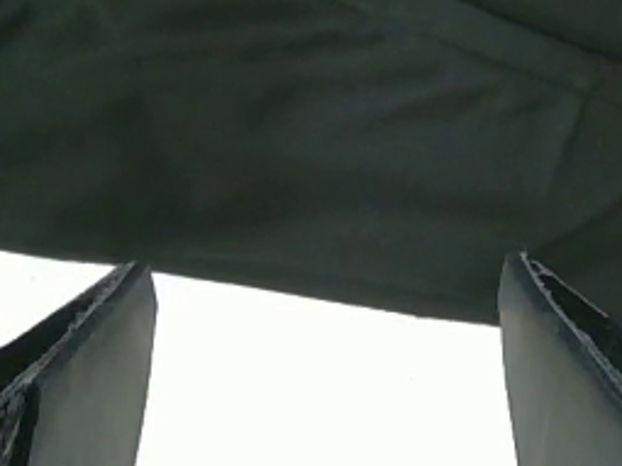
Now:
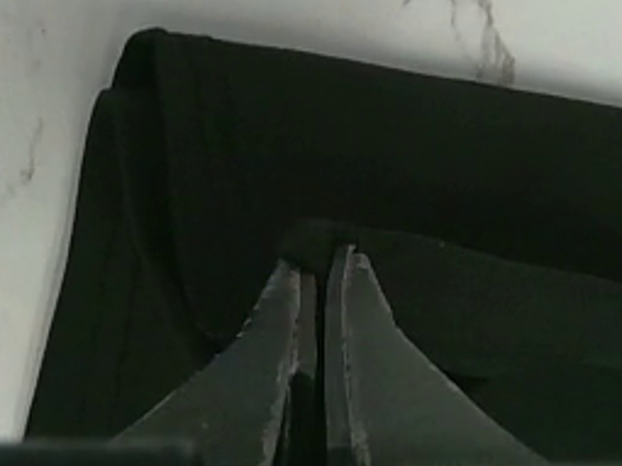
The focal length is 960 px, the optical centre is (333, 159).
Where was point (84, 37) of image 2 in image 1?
out of view
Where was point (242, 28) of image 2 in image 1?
out of view
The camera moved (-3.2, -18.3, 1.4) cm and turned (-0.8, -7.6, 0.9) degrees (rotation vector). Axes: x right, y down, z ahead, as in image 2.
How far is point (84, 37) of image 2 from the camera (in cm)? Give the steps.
In image 1: out of view, so can't triangulate
Estimated depth ≈ 19.1 cm
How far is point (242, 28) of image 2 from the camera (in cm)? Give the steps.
In image 1: out of view, so can't triangulate
Estimated depth ≈ 20.2 cm
